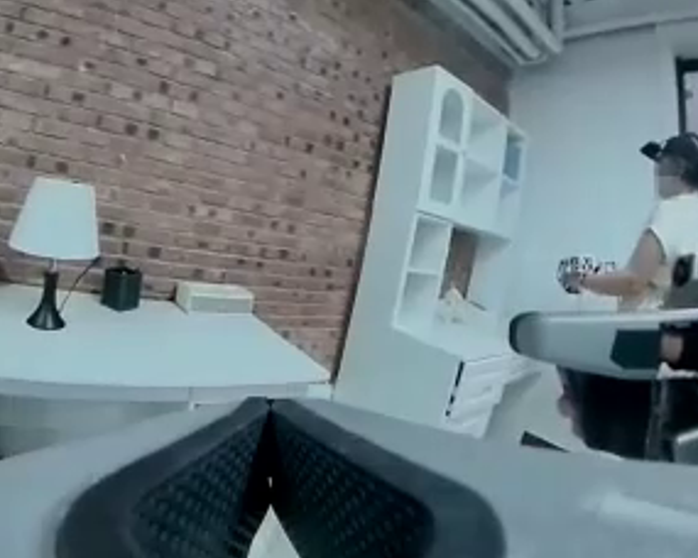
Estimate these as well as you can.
farther from camera: the spot at 444,219 than the black container at 121,292?
1: No
2: Yes
2: Yes
Judging from the image, how far is the spot at 444,219 from the black container at 121,292?
1: 250 cm
2: 76 cm
3: 138 cm
3: 138 cm
Give the depth of the spot at 476,324 relative to the camera.
1: 195 cm
2: 124 cm
1: 195 cm
